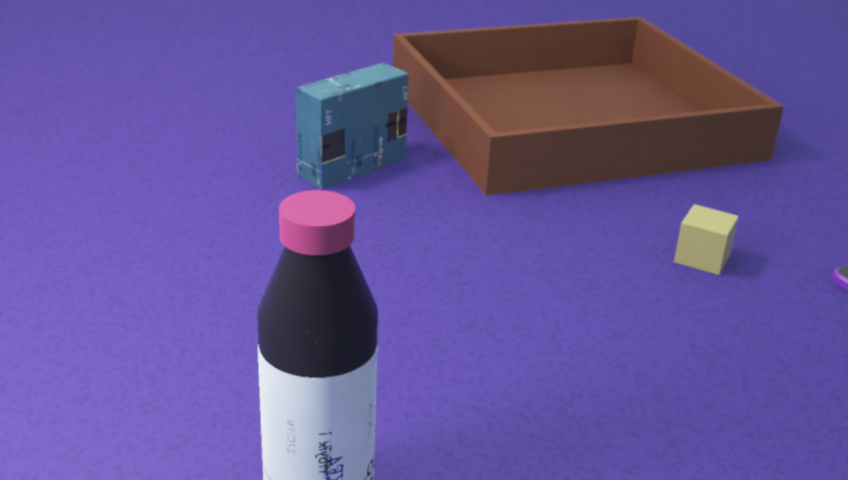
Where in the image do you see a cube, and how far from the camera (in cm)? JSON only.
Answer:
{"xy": [706, 239], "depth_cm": 69.6}

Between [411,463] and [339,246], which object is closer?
[339,246]

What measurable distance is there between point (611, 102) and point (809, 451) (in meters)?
0.466

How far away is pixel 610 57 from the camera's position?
1.032m

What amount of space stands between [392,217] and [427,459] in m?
0.255

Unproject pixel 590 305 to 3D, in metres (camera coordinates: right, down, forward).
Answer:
(0.105, 0.041, 0.663)

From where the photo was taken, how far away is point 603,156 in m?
0.806

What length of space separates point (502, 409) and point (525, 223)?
0.213 meters

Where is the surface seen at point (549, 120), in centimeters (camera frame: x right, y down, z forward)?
(10.9, -10.4, 91.0)

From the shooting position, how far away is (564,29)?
39.36 inches

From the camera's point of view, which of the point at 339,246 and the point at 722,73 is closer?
the point at 339,246

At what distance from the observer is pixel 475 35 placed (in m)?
0.971

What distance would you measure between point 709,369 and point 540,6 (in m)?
0.687

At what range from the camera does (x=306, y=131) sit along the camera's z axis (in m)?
0.773

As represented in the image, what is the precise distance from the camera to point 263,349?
1.433 ft

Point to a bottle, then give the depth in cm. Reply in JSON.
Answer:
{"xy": [317, 348], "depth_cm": 42.2}

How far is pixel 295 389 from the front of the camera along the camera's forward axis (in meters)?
0.433

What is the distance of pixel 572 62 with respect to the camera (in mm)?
1021

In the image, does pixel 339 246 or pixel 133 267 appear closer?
pixel 339 246
